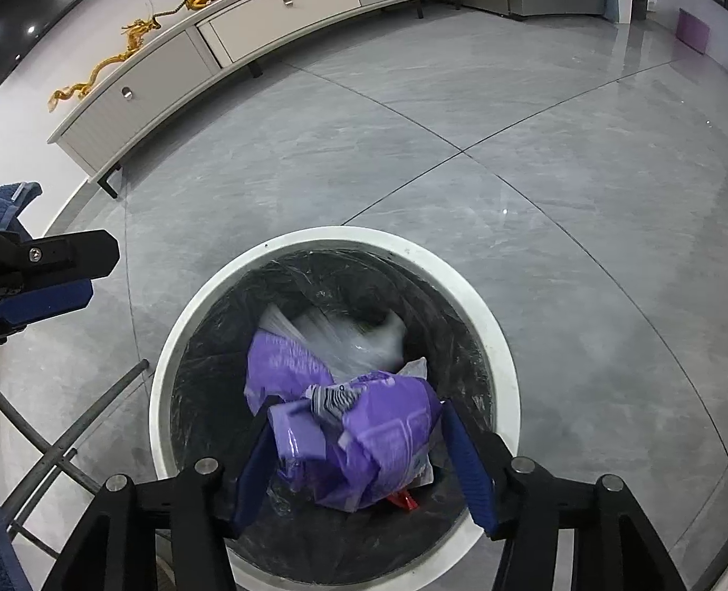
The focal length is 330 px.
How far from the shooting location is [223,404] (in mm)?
254

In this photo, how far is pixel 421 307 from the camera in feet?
0.74

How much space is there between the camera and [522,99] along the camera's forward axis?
65.7 centimetres

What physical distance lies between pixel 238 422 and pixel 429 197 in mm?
480

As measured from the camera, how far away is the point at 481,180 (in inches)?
22.02

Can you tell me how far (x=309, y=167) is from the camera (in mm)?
685

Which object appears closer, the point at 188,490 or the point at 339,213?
the point at 188,490

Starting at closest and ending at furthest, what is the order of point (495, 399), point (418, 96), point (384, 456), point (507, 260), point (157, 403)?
point (384, 456)
point (495, 399)
point (157, 403)
point (507, 260)
point (418, 96)

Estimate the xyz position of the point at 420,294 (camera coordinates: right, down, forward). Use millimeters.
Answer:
(38, -1, 218)

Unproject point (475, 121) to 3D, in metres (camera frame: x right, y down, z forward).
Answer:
(0.253, -0.406, 0.642)

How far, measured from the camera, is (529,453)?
0.35 m

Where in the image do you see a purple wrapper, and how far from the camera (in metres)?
(370, 438), 0.089 metres

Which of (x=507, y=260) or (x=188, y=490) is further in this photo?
(x=507, y=260)

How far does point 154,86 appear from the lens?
77.5 centimetres

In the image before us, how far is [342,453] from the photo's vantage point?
88 millimetres

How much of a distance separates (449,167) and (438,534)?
0.60 m

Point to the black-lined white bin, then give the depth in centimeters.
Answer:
[502,375], 16.1 centimeters

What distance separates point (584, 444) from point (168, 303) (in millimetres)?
801

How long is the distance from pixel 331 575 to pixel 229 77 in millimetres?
1592
